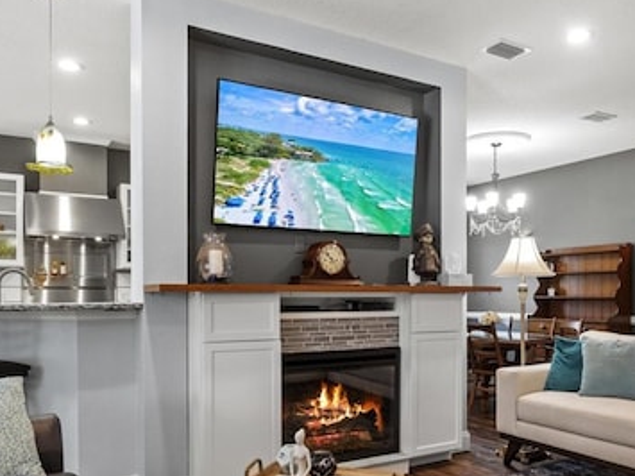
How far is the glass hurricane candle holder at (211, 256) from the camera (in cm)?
331.1
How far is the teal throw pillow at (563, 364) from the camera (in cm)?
394.5
